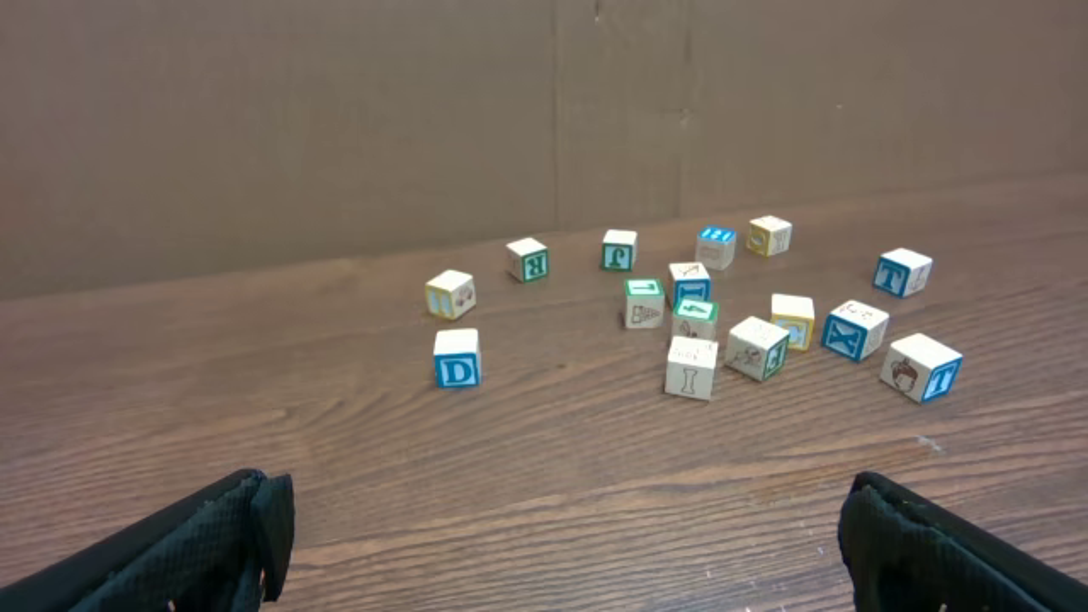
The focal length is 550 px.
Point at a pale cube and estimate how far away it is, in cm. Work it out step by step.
Pixel: (757, 345)
Edges: (728, 337), (784, 360)
Apparent size = √((784 − 728)² + (360 − 337)²) = 61 px
Actual size ≈ 4.3 cm
Distance = focal length × actual size / apparent size = 550 × 4.3 / 61 = 38.8 cm
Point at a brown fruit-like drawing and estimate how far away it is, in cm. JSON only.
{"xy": [905, 374], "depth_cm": 36.3}
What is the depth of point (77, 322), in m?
0.511
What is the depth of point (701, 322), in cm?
40.6
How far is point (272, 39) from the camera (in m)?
0.492
